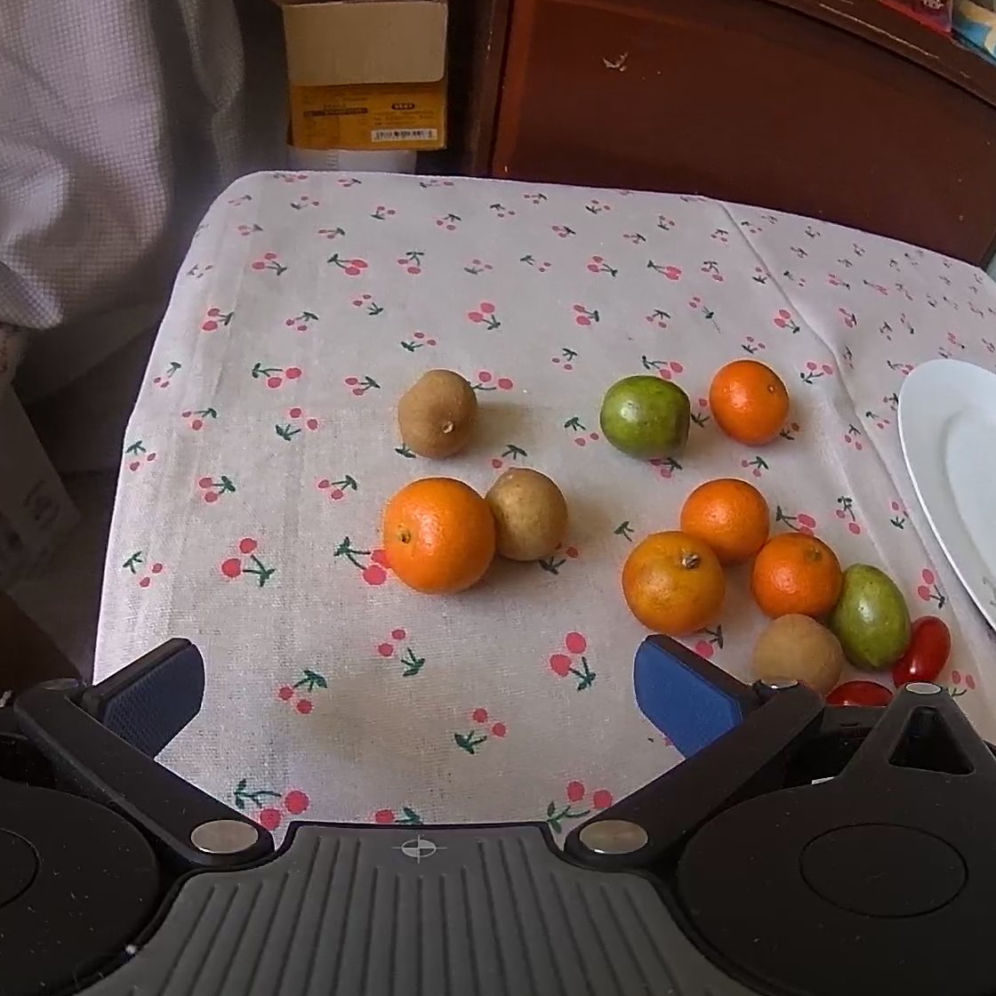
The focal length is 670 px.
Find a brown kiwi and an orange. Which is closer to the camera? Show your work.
Brown kiwi: pixel (437, 412), depth ≈ 20.9 cm
Orange: pixel (437, 528), depth ≈ 17.5 cm
Depths: 17.5 < 20.9
Answer: orange
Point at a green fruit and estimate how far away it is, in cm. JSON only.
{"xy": [871, 613], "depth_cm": 17.2}
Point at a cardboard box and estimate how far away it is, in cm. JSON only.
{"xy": [363, 19], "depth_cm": 40.5}
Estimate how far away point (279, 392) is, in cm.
23.7
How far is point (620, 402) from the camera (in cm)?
21.8
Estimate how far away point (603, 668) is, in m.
0.18
